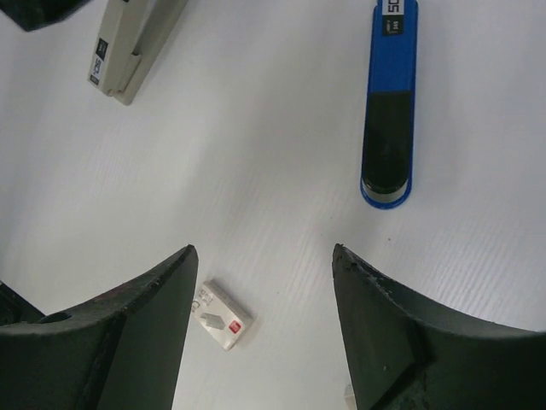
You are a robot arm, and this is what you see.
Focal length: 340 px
pixel (460, 313) z distance from camera (m) ... 0.080
pixel (519, 174) depth (from camera) (m) ... 0.222
distance from camera to pixel (194, 90) (m) ... 0.310
pixel (416, 222) depth (m) ... 0.244
closest between pixel (485, 270) and pixel (217, 343) ... pixel (485, 270)
pixel (509, 23) range from camera (m) ... 0.225
pixel (416, 222) / pixel (485, 270) distance (m) ... 0.055
